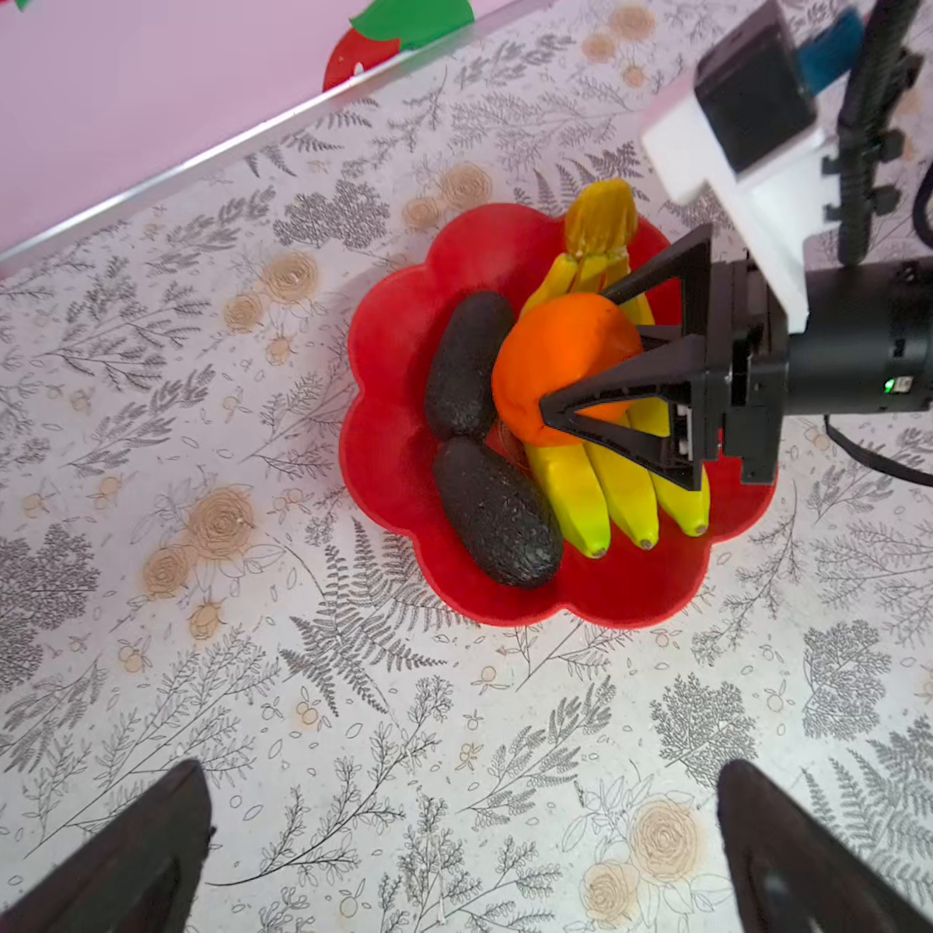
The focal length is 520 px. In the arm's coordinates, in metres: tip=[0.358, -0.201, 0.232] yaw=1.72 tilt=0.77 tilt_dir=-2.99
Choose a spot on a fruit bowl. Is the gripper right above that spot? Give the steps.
Fruit bowl: pixel (391, 340)
Spot straight below the gripper: (473, 696)
Gap right in the image: about -0.048 m
Gap up in the image: about 0.191 m
Image right, in the arm's axes = (cos(yaw), sin(yaw)) = (cos(1.72), sin(1.72)) = (-0.149, 0.989)
Image up, in the arm's axes = (-sin(yaw), cos(yaw)) = (-0.989, -0.149)
Move = gap right * image right + gap up * image up = -0.048 * (-0.149, 0.989) + 0.191 * (-0.989, -0.149) = (-0.182, -0.076) m
Goal = tip + move = (0.358, -0.201) + (-0.182, -0.076) = (0.176, -0.277) m
Distance to move = sqrt((-0.182)^2 + (-0.076)^2) = 0.197 m
Lined up (within 0.02 m)? 0.197 >= 0.02, so no
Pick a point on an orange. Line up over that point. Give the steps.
Orange: pixel (550, 340)
Spot straight below the gripper: (473, 696)
Gap right in the image: about 0.040 m
Gap up in the image: about 0.157 m
Image right, in the arm's axes = (cos(yaw), sin(yaw)) = (cos(1.72), sin(1.72)) = (-0.149, 0.989)
Image up, in the arm's axes = (-sin(yaw), cos(yaw)) = (-0.989, -0.149)
Move = gap right * image right + gap up * image up = 0.040 * (-0.149, 0.989) + 0.157 * (-0.989, -0.149) = (-0.161, 0.016) m
Goal = tip + move = (0.358, -0.201) + (-0.161, 0.016) = (0.197, -0.185) m
Distance to move = sqrt((-0.161)^2 + 0.016^2) = 0.162 m
Lined up before the move (within 0.02 m)? 0.162 >= 0.02, so no
